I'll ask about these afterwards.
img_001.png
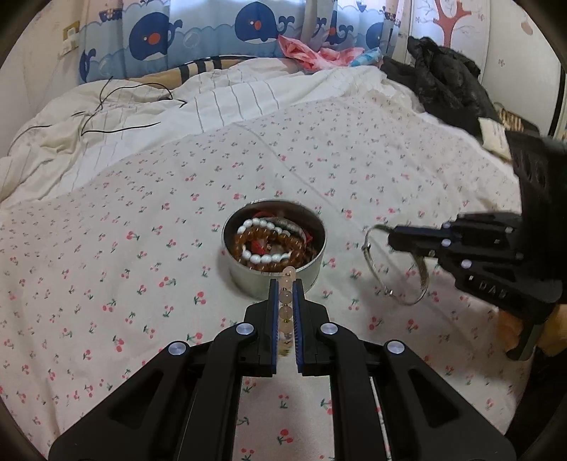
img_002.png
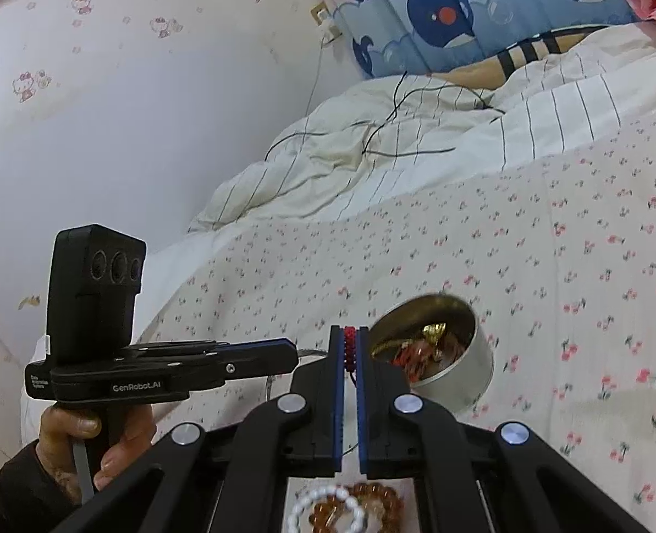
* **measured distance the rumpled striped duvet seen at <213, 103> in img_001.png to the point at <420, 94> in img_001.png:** 75.0 cm.
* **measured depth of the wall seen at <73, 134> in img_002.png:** 67.6 cm.
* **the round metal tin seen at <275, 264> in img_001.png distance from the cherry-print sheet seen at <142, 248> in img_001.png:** 16.7 cm.
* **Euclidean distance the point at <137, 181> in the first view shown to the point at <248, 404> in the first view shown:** 36.4 cm.
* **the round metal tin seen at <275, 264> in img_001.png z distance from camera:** 19.4 cm.
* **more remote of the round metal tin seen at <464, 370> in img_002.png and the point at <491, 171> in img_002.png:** The point at <491, 171> in img_002.png.
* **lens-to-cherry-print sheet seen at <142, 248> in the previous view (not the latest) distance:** 22.6 cm.
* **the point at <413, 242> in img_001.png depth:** 14.8 cm.
